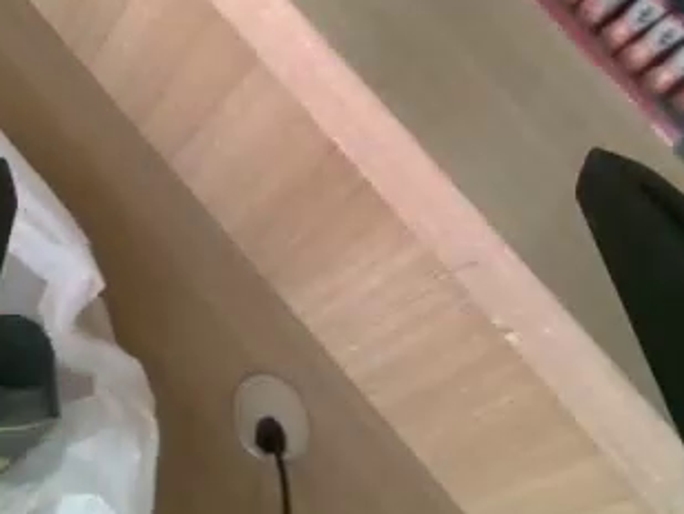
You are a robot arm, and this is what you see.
Operator: Can you tell how far the bottle seen at (9, 399) is from the camera? Roughly is fine.
Robot: 0.26 m.
Operator: From this vantage point, how far off is the spot at pixel (27, 368)? Roughly is fine.
Robot: 0.26 m.
Operator: Check: the spot at pixel (266, 351) nearer than 0.2 m to camera?
Robot: No.
